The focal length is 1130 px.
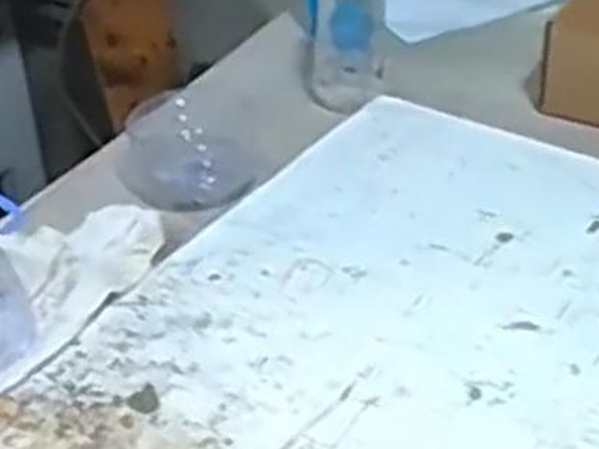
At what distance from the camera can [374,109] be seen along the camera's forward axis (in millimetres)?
1028

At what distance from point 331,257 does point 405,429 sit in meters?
0.186

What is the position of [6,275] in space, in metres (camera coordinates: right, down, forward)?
(-0.212, 0.037, 0.805)

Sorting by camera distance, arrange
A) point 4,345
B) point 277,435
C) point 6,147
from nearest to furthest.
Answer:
point 277,435
point 4,345
point 6,147

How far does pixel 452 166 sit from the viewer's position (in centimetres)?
95.1

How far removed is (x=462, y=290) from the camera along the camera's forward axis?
81.1 centimetres

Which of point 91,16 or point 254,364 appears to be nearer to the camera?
point 254,364

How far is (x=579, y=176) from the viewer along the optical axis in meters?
0.933

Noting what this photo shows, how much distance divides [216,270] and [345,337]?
0.400ft

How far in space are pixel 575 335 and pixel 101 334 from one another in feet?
1.056

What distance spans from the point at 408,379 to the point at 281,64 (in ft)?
1.744

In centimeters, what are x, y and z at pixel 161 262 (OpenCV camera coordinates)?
(-10.4, 2.9, 85.1)

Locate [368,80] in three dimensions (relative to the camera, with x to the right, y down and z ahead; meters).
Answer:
(0.063, -0.132, 1.052)

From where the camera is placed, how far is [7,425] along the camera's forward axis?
714 millimetres

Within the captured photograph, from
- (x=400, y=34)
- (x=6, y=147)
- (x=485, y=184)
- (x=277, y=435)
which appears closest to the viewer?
(x=277, y=435)

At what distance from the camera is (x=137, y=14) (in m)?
1.815

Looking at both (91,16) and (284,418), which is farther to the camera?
(91,16)

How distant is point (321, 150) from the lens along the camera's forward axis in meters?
0.980

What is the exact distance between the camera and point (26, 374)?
2.475ft

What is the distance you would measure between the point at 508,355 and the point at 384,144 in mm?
288

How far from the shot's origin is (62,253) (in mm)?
835

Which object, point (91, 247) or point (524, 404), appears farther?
point (91, 247)

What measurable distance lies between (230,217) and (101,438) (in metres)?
0.255
